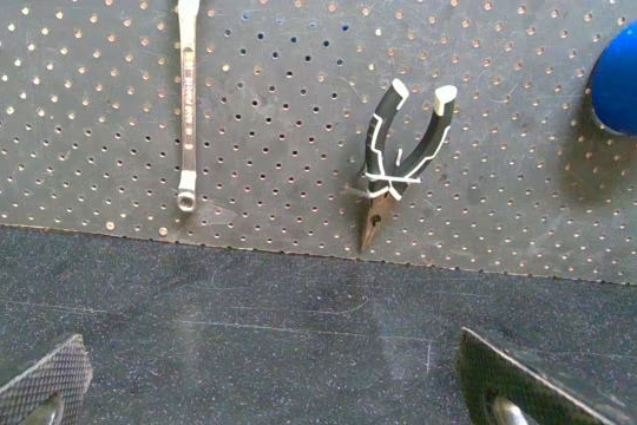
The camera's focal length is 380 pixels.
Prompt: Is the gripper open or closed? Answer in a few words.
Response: It is open

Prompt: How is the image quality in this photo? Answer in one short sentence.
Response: The scene is brightly lit, but the image is a bit grainy and soft.

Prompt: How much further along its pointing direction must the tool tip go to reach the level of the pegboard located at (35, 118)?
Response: 9.6 in.

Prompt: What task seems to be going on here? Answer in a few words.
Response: Possibly picking up or hanging tools

